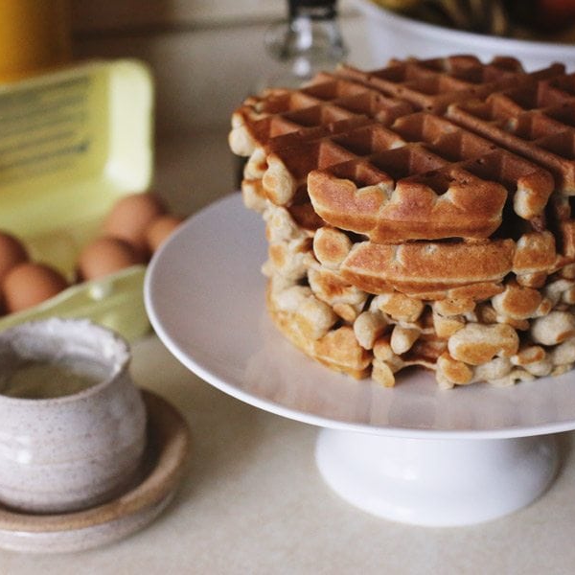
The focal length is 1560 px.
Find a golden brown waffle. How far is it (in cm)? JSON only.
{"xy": [442, 215], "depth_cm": 68.6}
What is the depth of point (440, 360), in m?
0.728
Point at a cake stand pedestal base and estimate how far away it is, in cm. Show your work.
Pixel: (436, 474)
Endpoints: (317, 467), (551, 478)
Apparent size = sqrt((551 - 317)^2 + (478 - 467)^2) = 234 px
Physical size: about 11.7 cm
Distance from the camera = focal length * physical size / apparent size = 1560 * 11.7 / 234 = 78.0 cm
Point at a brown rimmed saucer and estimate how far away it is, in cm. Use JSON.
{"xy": [62, 525], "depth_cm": 72.7}
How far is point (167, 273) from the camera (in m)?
0.807
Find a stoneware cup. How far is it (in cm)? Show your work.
Pixel: (54, 417)
Endpoints: (48, 319), (59, 511)
Apparent size = sqrt((59 - 48)^2 + (511 - 319)^2) = 192 px
Physical size: about 9.2 cm
Distance from the camera = focal length * physical size / apparent size = 1560 * 9.2 / 192 = 74.7 cm
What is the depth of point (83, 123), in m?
1.022
